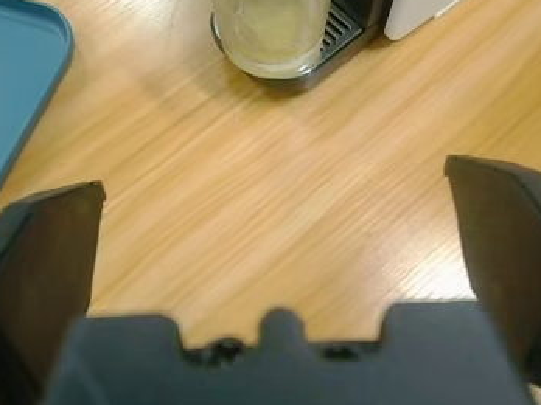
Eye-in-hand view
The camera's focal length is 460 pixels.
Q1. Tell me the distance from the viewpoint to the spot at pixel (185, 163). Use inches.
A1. Approximately 11.5 inches.

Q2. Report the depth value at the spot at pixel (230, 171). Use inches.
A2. Approximately 11.4 inches.

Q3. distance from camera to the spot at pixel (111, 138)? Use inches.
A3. Approximately 11.7 inches.

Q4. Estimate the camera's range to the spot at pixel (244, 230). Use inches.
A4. Approximately 10.9 inches.

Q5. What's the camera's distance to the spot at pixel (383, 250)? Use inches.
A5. Approximately 10.7 inches.

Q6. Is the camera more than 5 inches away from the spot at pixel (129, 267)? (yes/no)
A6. Yes.

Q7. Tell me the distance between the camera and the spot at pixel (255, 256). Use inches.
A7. Approximately 10.7 inches.

